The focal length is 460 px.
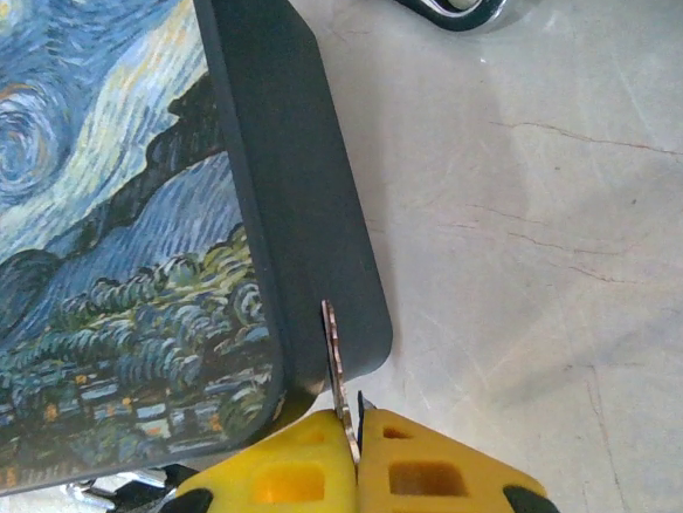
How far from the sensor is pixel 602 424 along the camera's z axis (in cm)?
11.8

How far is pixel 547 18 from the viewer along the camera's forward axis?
0.433ft

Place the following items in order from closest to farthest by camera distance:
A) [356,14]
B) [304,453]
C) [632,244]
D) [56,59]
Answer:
[304,453], [56,59], [632,244], [356,14]

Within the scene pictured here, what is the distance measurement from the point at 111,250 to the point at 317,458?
0.172 ft

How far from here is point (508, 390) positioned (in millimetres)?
127

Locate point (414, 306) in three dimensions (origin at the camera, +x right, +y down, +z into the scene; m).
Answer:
(0.022, 0.015, 0.139)

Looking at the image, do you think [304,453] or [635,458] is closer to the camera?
[304,453]

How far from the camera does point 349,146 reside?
0.496 ft

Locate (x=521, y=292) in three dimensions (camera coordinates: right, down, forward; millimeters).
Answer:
(50, 10, 128)

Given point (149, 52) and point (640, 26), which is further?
point (640, 26)

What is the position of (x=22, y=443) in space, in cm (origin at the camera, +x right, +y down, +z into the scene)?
(-6.3, 3.7, 9.0)

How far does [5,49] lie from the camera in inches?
3.96

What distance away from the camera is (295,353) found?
0.072 meters

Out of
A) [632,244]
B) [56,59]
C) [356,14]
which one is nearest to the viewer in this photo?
[56,59]

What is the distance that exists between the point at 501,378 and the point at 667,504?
0.158ft

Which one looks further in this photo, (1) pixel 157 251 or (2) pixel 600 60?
(2) pixel 600 60

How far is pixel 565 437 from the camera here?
0.396 feet

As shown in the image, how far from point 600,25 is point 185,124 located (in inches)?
4.60

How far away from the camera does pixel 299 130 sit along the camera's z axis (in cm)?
10.7

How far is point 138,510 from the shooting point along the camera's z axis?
0.441 ft

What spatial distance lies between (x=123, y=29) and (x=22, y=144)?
1.29 inches

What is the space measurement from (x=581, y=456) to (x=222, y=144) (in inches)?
4.63

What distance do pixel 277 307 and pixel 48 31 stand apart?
78 mm
